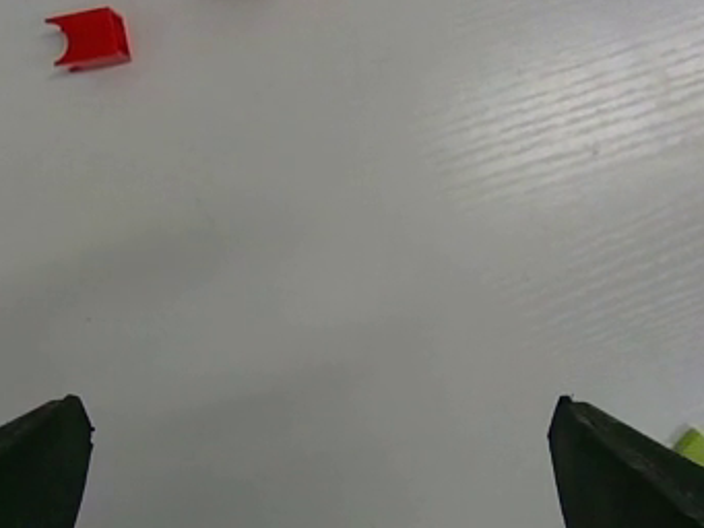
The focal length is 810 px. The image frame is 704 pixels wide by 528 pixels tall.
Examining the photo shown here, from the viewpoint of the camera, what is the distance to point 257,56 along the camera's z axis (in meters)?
0.29

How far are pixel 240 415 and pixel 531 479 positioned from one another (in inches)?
4.39

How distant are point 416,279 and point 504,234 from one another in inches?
1.40

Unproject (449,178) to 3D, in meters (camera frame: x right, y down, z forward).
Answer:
(0.035, -0.030, 0.291)

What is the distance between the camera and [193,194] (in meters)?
0.29

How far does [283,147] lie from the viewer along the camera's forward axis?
0.955ft

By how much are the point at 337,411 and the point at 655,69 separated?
0.17 m

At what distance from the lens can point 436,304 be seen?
0.29 m

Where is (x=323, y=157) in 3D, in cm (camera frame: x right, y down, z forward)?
(-1.0, -3.7, 29.1)

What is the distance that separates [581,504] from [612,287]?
0.571 feet

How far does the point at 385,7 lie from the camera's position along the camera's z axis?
0.942ft

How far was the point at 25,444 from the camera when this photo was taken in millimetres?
121

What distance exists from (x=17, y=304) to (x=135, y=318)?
4.4cm

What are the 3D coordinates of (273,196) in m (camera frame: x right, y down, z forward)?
(-0.028, -0.024, 0.292)

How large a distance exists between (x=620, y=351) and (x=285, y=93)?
0.500ft

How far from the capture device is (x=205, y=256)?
0.29m

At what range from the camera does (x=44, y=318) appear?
0.30m

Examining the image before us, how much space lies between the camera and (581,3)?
0.937ft
